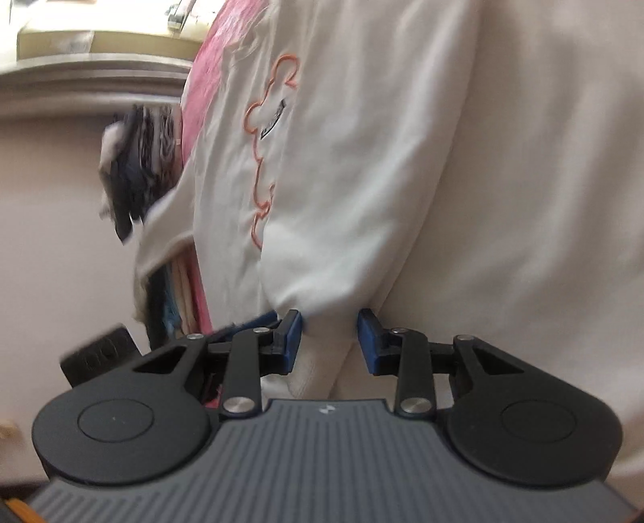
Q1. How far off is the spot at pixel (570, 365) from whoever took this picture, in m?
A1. Somewhere near 0.093 metres.

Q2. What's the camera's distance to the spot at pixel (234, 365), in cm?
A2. Looks like 7.5 centimetres.

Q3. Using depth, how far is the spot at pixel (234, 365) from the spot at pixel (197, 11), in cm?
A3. About 213.0 centimetres.

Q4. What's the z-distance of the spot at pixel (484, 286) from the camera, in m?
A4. Depth: 0.129 metres.

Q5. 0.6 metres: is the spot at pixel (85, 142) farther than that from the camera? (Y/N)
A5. Y

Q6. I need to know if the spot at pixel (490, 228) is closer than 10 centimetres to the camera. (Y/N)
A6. N

